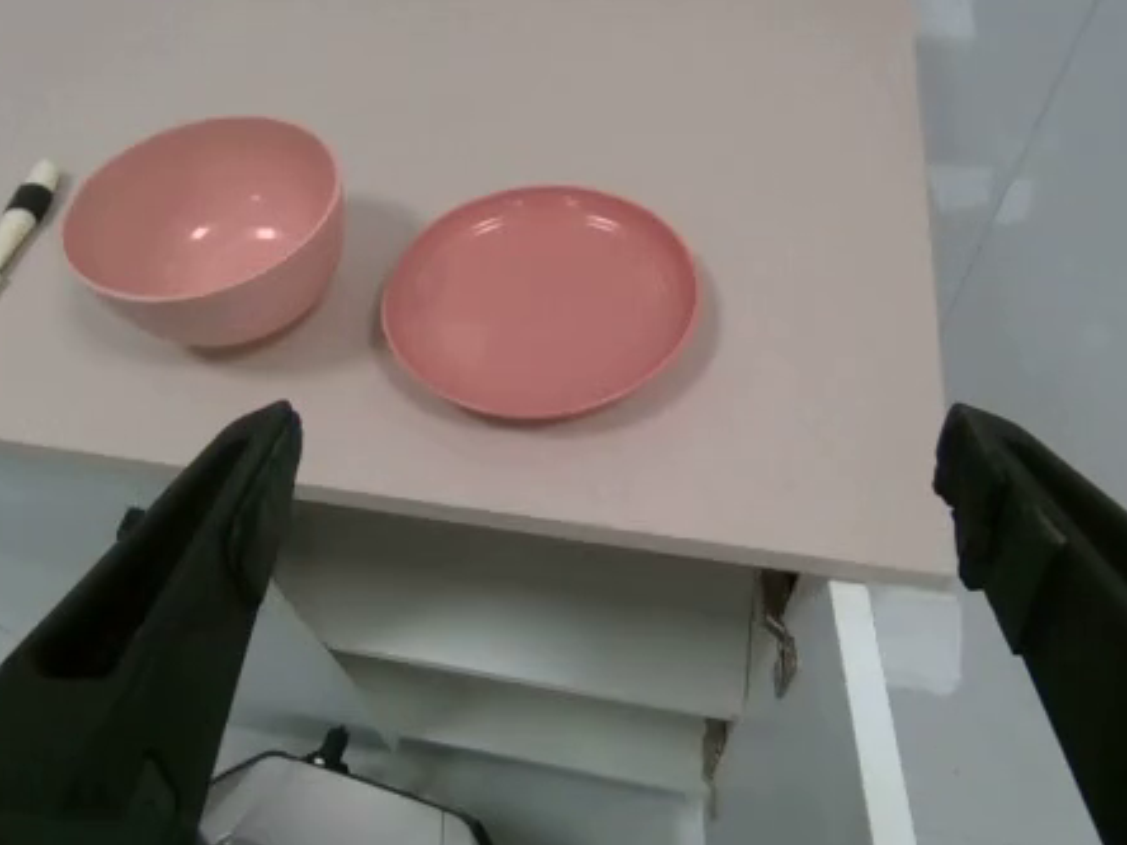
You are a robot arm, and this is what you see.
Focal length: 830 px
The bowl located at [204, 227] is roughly 15 centimetres across.
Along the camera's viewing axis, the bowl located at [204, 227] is 48 centimetres out.
